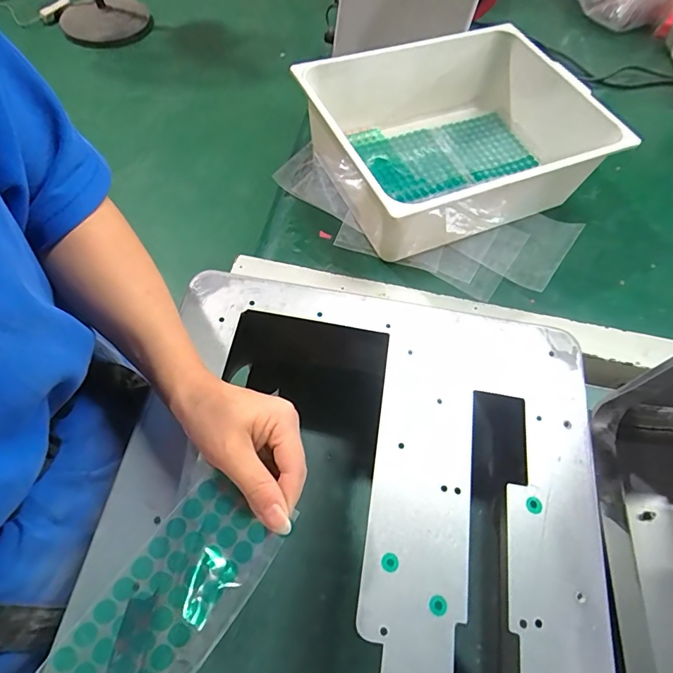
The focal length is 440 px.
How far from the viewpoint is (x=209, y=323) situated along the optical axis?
377 mm

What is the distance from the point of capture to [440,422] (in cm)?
35.0

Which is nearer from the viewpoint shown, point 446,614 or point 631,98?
point 446,614

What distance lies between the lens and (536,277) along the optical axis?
55.9cm

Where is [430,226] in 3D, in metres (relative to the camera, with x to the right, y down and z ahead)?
(0.126, -0.147, 0.593)

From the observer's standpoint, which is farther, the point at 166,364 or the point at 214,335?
the point at 214,335

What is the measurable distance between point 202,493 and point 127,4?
2572 millimetres

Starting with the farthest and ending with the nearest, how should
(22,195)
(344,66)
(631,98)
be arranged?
(631,98)
(344,66)
(22,195)

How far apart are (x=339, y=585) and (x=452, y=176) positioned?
529 mm

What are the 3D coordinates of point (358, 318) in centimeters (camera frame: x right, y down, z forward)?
(1.9, -1.6, 38.9)

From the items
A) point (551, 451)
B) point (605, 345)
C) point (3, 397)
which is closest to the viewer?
point (3, 397)

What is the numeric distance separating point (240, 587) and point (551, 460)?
239 mm

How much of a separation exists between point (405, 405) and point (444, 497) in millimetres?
74

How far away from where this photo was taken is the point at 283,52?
1948 millimetres

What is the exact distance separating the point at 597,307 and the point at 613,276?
0.076 meters

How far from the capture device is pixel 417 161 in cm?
65.8

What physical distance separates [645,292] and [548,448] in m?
0.384

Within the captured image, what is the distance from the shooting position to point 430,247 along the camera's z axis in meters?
0.596

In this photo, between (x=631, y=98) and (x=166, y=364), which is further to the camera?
(x=631, y=98)

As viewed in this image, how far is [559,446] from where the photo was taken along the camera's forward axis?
1.131 feet

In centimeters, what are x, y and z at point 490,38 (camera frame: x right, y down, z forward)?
(22.9, -44.2, 65.9)

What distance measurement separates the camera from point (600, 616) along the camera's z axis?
11.54 inches

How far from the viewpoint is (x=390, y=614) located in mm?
288
